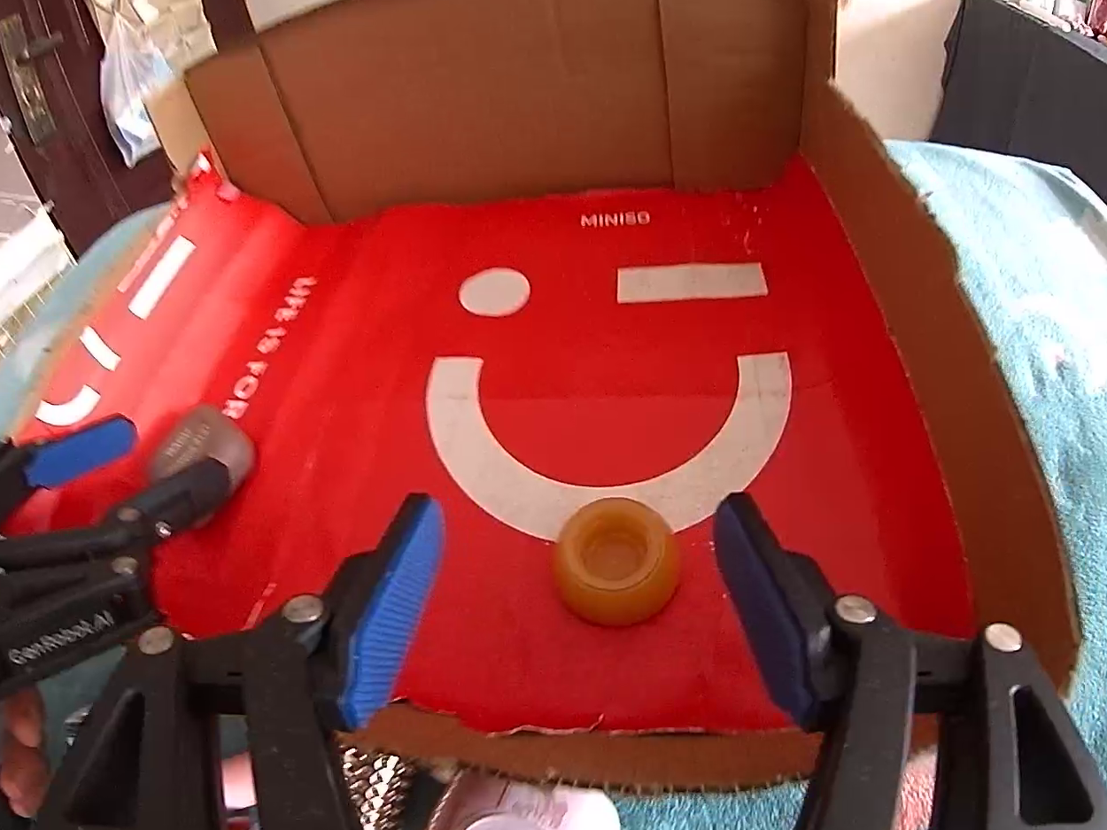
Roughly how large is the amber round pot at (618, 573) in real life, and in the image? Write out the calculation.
True size ~ 3.3 cm
Opposite edges: (552, 566), (678, 559)
Apparent size = sqrt((678 - 552)**2 + (566 - 559)**2) = 126 px
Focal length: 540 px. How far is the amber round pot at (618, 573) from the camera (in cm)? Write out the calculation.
Depth = focal length * true size / apparent size = 540 * 3.3 / 126 = 14.1 cm
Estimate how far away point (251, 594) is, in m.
0.152
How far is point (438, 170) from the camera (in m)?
0.282
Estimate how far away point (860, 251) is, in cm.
18.1
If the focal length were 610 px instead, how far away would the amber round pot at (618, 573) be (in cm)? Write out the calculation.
Depth = focal length * true size / apparent size = 610 * 3.3 / 126 = 16.0 cm
